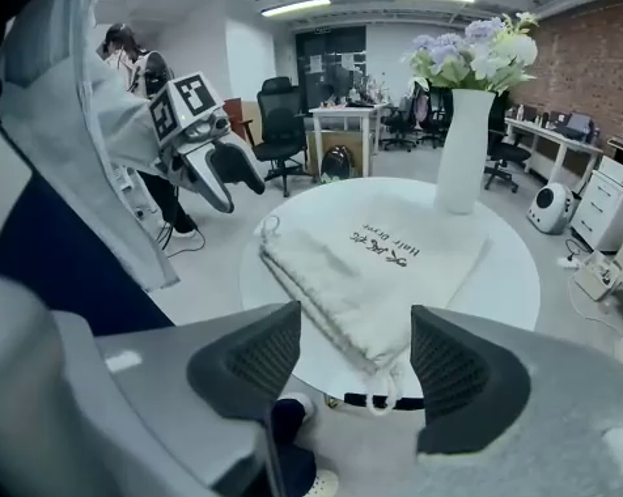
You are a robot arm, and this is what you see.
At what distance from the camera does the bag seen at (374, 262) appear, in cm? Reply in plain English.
Approximately 26 cm.
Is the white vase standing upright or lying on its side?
The vase is standing upright.
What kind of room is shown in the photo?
It is an office-like room with desks and rolling chairs.
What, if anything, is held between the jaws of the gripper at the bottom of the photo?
Nothing is held between its jaws.
